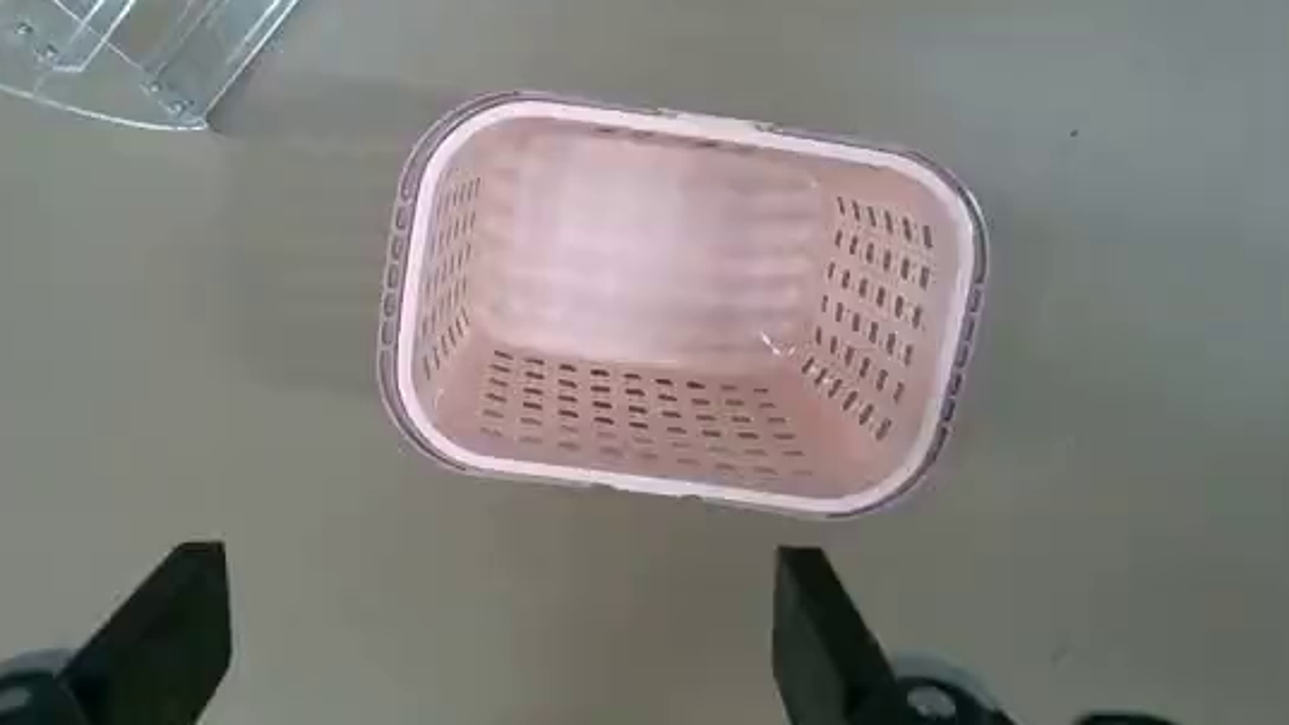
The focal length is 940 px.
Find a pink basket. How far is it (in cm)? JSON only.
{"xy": [685, 303], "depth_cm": 64.4}
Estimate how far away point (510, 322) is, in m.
0.645
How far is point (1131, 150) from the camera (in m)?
0.635
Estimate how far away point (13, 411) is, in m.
0.656
